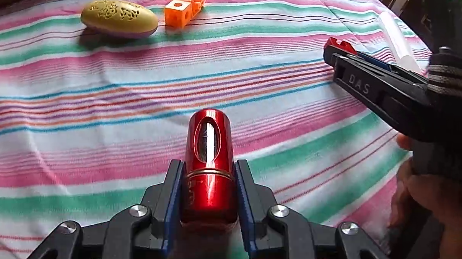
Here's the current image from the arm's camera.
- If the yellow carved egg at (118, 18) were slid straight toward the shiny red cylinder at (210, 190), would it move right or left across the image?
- right
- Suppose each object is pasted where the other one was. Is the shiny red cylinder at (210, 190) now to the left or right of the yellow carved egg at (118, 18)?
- left
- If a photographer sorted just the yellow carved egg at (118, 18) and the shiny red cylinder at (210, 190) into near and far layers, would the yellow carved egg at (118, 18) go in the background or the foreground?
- the background
